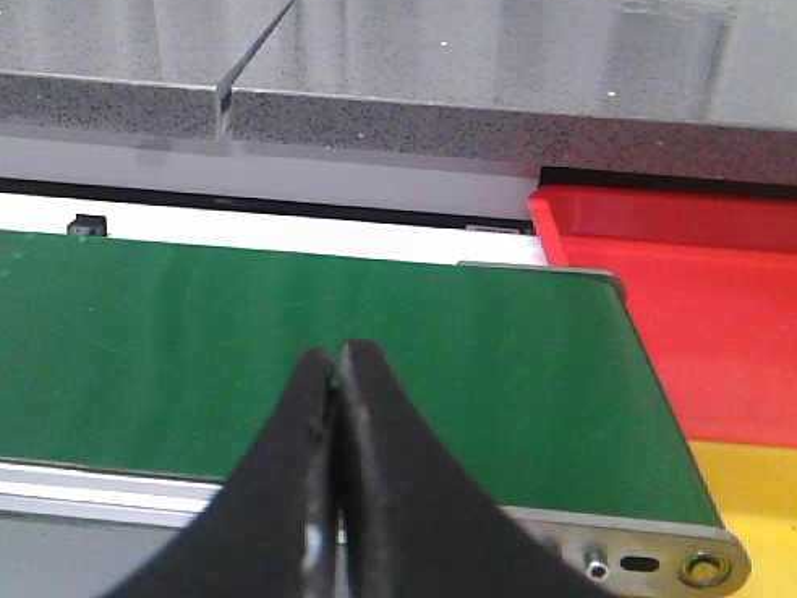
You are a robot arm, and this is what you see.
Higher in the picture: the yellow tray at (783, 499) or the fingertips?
The fingertips are higher in the picture.

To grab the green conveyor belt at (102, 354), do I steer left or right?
I'd say left.

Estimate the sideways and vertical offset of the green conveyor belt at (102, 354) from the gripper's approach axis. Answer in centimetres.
You'd move 9.3cm left and 9.9cm down.

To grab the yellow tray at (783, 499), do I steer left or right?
I'd say right.

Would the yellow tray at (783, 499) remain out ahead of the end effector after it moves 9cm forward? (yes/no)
yes

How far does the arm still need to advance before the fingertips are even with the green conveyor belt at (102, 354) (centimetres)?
About 17.2cm along the axis.

